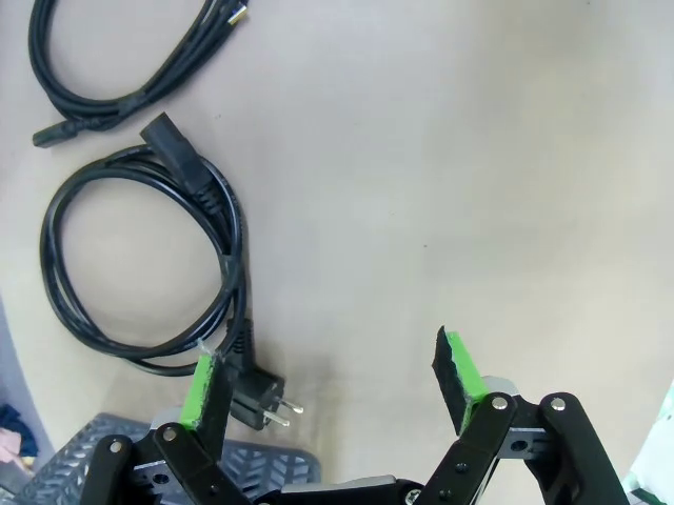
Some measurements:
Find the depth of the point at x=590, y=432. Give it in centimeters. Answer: 7.7 cm.
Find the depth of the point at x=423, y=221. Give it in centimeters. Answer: 20.8 cm.
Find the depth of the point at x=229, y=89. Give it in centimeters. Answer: 19.2 cm.
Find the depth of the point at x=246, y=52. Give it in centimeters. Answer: 18.6 cm.
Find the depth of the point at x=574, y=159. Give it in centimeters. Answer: 19.3 cm.
